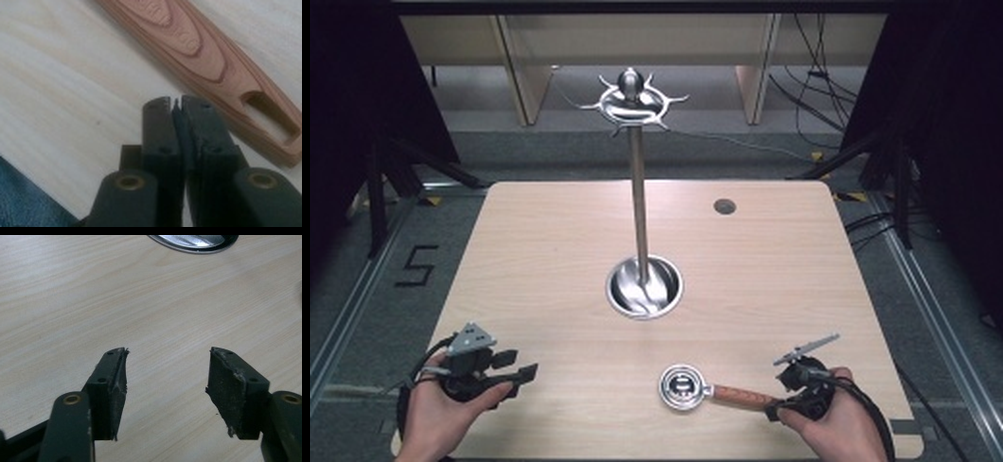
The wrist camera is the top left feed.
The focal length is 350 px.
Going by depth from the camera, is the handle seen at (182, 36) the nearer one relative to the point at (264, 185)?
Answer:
no
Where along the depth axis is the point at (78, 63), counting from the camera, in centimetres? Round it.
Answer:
The camera is 15 centimetres from the point at (78, 63).
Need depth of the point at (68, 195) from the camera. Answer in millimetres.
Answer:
Looks like 150 millimetres.
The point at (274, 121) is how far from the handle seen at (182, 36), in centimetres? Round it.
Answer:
Straight line: 5 centimetres.
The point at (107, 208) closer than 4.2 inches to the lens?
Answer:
yes
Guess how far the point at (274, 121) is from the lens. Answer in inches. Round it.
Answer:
It's roughly 5 inches from the lens.
